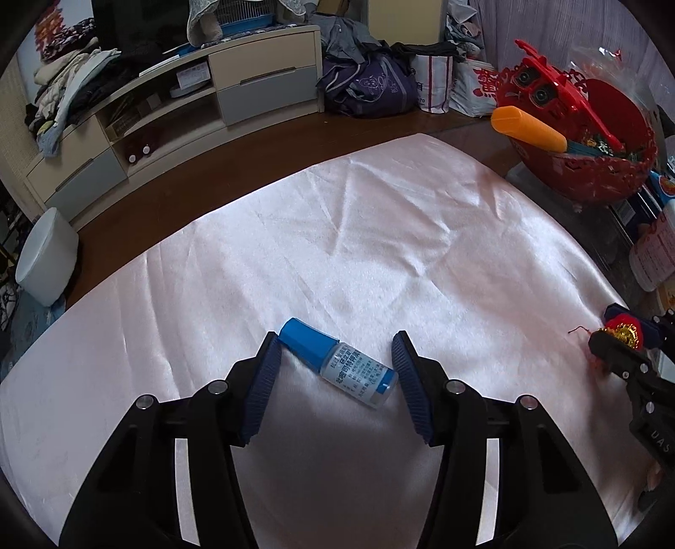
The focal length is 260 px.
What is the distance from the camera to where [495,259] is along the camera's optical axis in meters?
0.146

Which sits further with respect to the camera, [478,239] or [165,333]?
[478,239]

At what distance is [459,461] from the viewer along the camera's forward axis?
46 mm

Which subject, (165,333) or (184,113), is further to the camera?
(184,113)

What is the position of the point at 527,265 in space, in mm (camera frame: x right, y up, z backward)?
(127, 4, -140)

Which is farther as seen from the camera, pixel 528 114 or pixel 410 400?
pixel 528 114

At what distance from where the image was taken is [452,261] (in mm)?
149

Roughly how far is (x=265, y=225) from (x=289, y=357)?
9.1 cm

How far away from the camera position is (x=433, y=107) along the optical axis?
45.30 inches

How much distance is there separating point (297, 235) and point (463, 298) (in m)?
0.109

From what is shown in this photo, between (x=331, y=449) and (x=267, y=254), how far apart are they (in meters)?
0.116

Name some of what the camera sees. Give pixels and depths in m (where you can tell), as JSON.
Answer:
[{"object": "small bottle", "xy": [339, 366], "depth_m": 0.104}, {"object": "ornament", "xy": [624, 334]}, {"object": "pink cloth", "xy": [379, 237], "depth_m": 0.161}]

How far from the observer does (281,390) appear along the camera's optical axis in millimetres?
114

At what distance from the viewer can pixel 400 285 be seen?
14.2cm

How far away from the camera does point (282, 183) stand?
0.194 metres

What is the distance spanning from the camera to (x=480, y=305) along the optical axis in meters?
0.133

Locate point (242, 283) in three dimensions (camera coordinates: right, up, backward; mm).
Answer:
(-56, -7, -146)

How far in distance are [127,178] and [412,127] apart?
4.382ft
